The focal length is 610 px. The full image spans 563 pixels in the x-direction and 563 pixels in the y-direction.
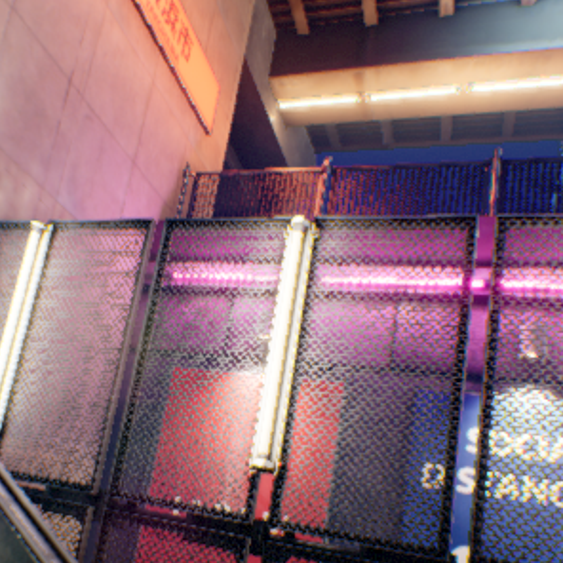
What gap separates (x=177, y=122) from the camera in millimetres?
11070

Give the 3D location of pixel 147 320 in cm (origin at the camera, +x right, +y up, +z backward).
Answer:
(-113, -34, -493)

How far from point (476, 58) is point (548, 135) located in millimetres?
5937

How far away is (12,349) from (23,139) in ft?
10.1

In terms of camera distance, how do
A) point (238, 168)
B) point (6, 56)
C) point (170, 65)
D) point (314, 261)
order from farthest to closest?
point (238, 168) > point (170, 65) > point (6, 56) > point (314, 261)

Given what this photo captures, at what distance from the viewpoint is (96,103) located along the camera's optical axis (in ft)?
28.1

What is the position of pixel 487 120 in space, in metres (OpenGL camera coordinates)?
(6.17, 4.74, -20.78)

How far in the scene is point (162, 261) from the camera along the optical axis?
202 inches

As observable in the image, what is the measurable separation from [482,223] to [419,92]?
904 cm

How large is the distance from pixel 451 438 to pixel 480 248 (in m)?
5.25

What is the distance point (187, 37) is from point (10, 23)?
4658 mm

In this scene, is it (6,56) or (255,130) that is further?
(255,130)

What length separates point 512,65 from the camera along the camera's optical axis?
52.5ft

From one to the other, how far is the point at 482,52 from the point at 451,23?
1.18 metres

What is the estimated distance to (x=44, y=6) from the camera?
7.50m

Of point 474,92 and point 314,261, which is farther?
point 474,92

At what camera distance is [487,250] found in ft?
29.0

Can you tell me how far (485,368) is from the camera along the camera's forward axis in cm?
419

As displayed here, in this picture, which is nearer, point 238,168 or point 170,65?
point 170,65

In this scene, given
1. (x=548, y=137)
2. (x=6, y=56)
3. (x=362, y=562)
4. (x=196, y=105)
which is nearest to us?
(x=362, y=562)

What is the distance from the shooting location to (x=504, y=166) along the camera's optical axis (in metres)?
9.94

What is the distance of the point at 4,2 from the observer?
22.4 ft

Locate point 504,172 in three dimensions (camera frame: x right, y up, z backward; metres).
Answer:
(3.24, 1.53, -9.95)
